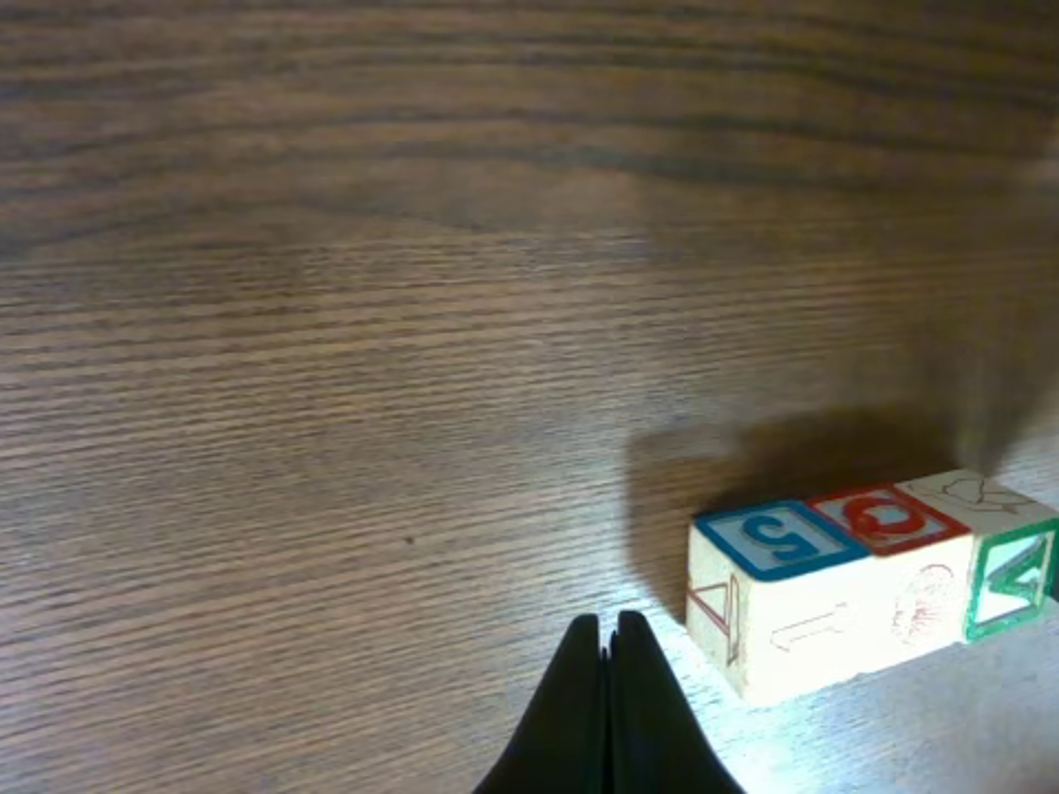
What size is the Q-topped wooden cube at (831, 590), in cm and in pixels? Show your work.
Actual size ≈ 9.3 cm
Edges: (688, 618), (1056, 548)
Size in pixels = sqrt((1056 - 688)^2 + (618 - 548)^2) = 375 px
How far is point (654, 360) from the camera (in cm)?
15.2
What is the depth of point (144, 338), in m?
0.114
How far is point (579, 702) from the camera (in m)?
0.071
